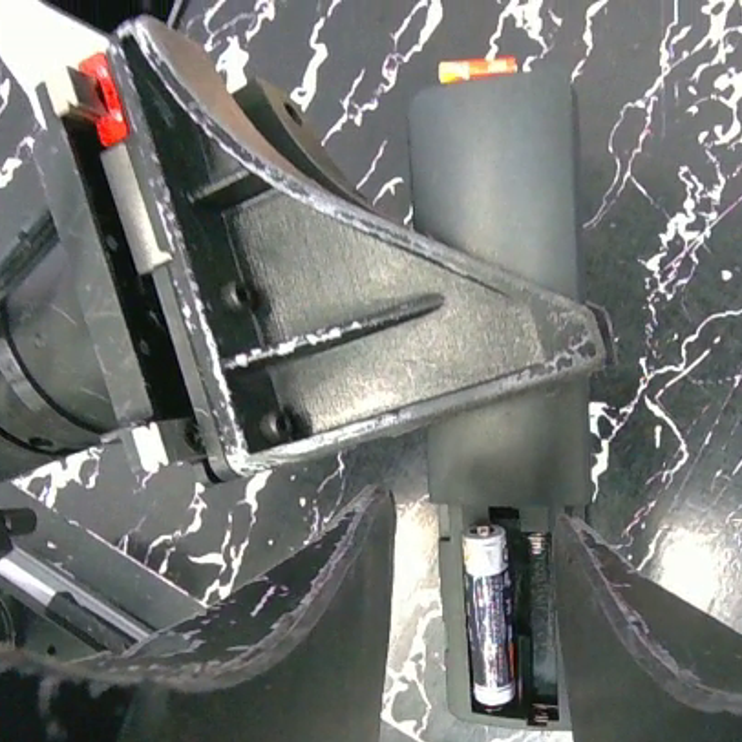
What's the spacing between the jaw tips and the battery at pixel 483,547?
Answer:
1.2 cm
